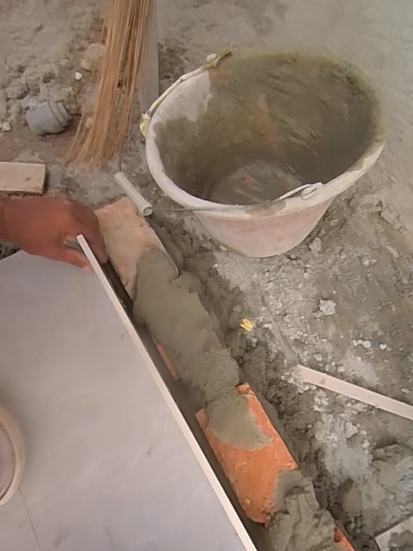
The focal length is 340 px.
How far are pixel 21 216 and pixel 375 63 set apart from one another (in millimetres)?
531

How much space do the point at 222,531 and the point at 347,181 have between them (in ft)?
1.345

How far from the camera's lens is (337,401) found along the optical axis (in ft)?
1.650

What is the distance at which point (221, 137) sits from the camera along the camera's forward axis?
55.8 centimetres

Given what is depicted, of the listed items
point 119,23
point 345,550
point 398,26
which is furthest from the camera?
point 119,23

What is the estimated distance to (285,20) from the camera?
620mm

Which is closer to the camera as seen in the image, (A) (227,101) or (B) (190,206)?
(B) (190,206)

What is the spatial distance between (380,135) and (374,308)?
0.271 metres

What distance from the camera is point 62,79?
0.692m

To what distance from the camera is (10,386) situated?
44.7 cm

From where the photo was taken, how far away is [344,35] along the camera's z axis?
521mm

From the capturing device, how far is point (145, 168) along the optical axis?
65.8cm

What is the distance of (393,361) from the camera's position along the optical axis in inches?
20.80

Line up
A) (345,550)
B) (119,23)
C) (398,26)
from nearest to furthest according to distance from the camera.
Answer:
(345,550)
(398,26)
(119,23)

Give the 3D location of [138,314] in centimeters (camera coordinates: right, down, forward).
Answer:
(-9.1, 5.2, 45.6)

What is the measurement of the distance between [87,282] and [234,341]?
228 millimetres

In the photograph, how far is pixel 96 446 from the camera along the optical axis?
1.356 ft

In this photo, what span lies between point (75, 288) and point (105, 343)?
0.091 meters

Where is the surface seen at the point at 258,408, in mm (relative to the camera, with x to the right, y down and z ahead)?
(63, 161, 416)

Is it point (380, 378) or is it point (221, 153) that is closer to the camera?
point (380, 378)

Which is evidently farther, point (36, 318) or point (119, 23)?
point (119, 23)

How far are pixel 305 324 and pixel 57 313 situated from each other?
1.225ft

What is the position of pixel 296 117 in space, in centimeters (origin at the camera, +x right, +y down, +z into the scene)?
(13.9, -24.5, 53.1)
